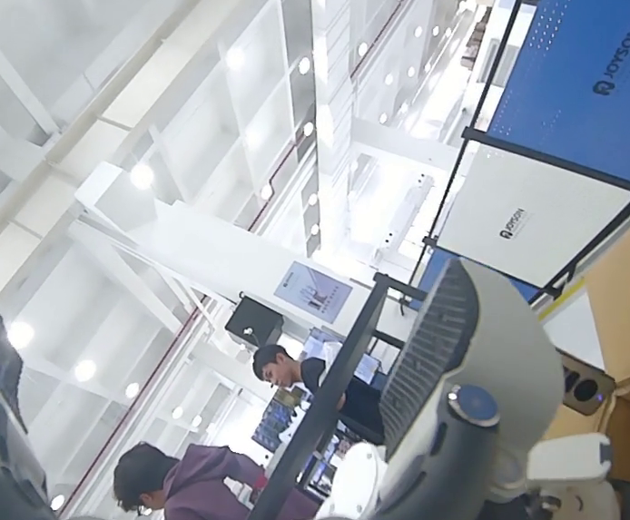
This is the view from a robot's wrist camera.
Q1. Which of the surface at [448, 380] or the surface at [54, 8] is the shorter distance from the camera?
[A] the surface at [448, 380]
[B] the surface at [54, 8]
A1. A

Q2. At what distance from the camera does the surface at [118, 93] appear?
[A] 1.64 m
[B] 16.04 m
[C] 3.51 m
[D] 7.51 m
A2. C

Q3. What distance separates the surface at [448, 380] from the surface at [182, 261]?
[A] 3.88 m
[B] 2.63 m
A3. A

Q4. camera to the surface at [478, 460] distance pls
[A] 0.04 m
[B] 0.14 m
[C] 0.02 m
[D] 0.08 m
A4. D

